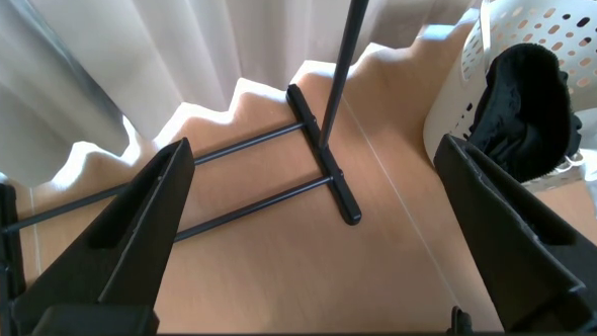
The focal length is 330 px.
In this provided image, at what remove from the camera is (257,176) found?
33.52 inches

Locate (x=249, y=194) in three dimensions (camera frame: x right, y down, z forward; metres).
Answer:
(-0.123, 0.067, 0.832)

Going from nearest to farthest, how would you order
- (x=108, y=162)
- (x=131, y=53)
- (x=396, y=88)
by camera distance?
(x=131, y=53) < (x=108, y=162) < (x=396, y=88)

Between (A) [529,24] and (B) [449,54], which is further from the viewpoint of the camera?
(B) [449,54]

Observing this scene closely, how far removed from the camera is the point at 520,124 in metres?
0.543

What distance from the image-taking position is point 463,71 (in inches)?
25.10

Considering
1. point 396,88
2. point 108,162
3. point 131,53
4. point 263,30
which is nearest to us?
point 131,53

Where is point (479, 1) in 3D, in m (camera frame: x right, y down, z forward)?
(0.551, -0.509, 1.011)

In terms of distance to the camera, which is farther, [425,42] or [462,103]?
[425,42]

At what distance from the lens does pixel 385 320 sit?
742 mm

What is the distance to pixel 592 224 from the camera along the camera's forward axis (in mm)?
848

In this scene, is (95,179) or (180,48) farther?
(95,179)

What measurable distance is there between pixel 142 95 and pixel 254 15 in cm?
30.0

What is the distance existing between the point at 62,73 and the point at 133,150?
1.042ft

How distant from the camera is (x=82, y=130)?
0.734 metres

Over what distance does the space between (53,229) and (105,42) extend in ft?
1.603

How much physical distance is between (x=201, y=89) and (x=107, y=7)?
28.2 cm

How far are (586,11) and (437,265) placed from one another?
63.4 centimetres

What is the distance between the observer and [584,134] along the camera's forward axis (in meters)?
0.576

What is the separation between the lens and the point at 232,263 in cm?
76.7

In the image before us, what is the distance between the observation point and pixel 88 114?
0.678 m

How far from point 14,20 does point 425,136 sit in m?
0.878

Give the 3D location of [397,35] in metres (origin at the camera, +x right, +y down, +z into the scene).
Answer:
(0.284, -0.382, 0.957)
